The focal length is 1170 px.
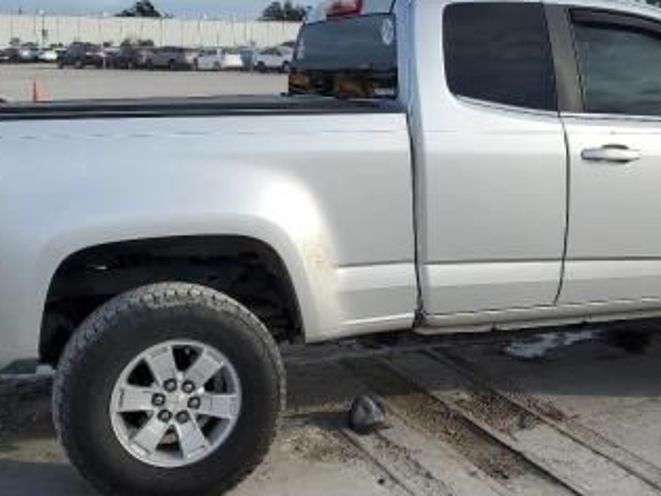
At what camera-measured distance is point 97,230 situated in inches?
169

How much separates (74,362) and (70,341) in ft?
0.39

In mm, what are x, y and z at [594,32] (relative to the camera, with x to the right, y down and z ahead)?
(1197, -979, 5229)

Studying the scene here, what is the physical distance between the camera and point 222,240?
456cm

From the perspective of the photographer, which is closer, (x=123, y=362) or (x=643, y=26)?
(x=123, y=362)

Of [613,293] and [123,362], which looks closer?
[123,362]

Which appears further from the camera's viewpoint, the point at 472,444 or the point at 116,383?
the point at 472,444

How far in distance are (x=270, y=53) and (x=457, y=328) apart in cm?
6142

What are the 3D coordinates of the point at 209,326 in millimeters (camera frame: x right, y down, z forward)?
(-447, 293, 4360)

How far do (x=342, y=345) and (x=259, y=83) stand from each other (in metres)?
37.7

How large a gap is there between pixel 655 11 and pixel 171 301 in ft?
8.81

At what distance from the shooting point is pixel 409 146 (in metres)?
4.74

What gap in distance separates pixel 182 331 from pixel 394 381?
1.93m

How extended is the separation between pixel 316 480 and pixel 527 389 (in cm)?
152

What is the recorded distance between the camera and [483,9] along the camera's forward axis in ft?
16.6

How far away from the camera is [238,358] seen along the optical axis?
14.4 ft

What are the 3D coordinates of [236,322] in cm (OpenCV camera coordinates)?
(-35, 28, 440)

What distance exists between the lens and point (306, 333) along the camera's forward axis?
185 inches

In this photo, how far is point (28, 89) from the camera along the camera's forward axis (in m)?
36.5

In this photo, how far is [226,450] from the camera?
175 inches

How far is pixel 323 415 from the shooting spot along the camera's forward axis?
5.54m
